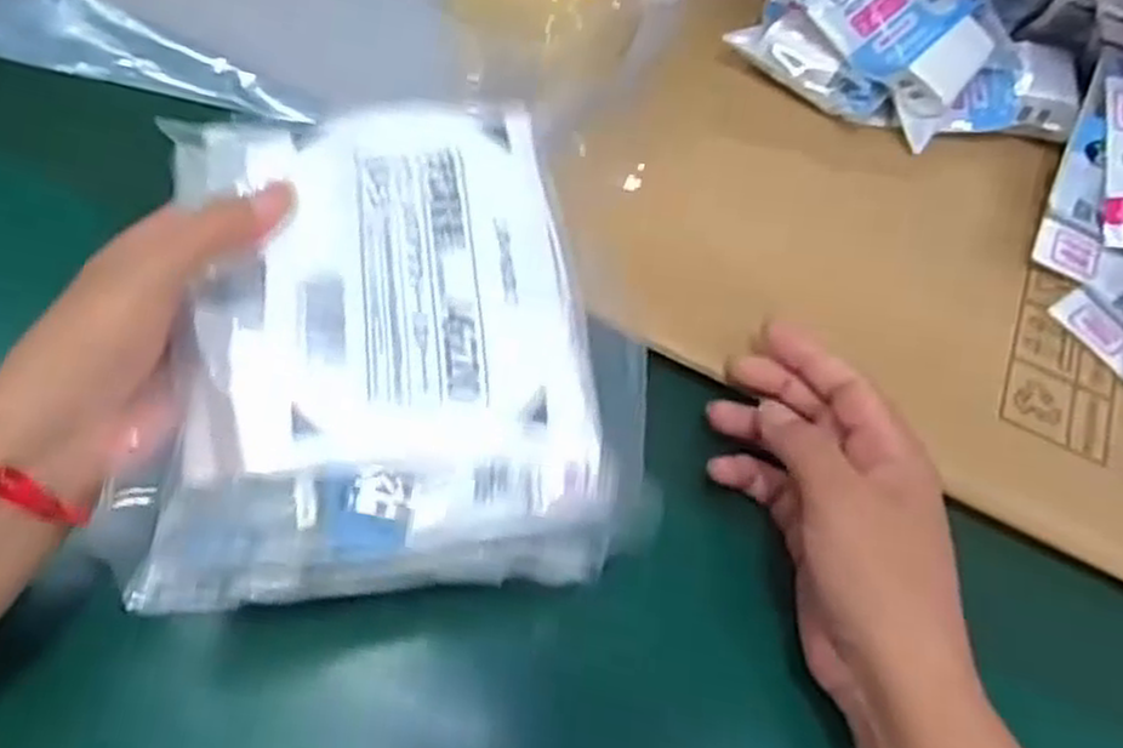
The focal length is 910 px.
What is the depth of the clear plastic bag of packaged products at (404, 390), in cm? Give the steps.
Edge pixels: (92, 523), (645, 523)
Real size: about 20.4 cm
Apparent size = 645 - 92 = 553 px
Depth = focal length * real size / apparent size = 910 * 20.4 / 553 = 33.6 cm
